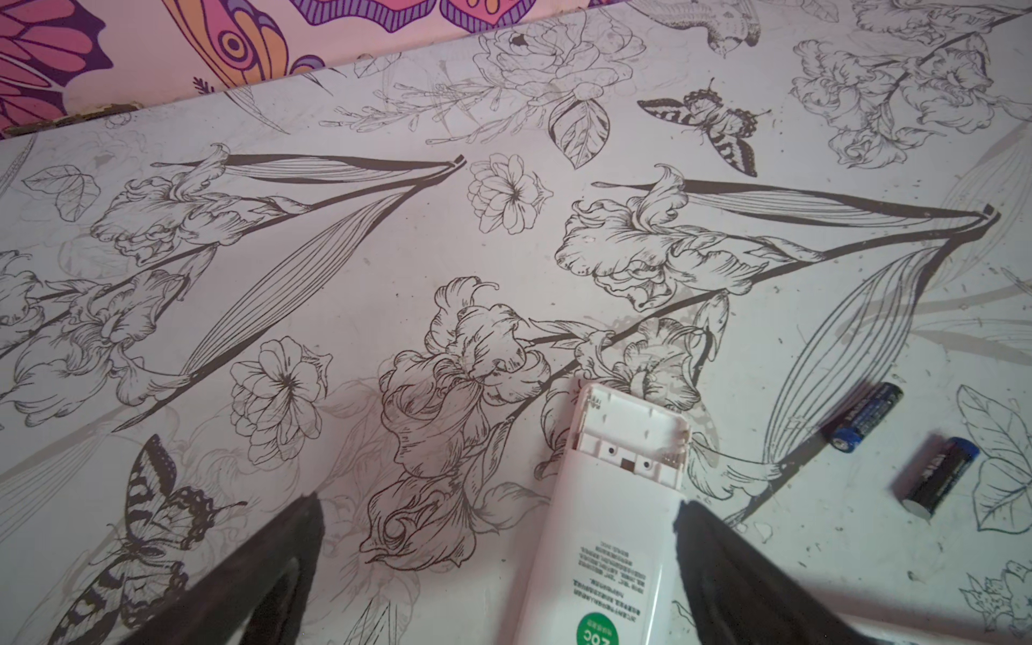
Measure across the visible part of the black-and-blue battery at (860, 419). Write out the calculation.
True size: about 4.2 cm
Opposite edges: (835, 447), (894, 385)
Size in pixels = sqrt((894 - 835)^2 + (447 - 385)^2) = 86 px
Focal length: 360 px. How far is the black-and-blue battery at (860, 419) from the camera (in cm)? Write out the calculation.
Distance from the camera = focal length * true size / size in pixels = 360 * 4.2 / 86 = 17.6 cm
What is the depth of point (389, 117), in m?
0.278
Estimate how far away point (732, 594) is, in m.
0.073
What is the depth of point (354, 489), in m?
0.175
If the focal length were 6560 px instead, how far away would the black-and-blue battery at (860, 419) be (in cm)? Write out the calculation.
Distance from the camera = focal length * true size / size in pixels = 6560 * 4.2 / 86 = 320.4 cm
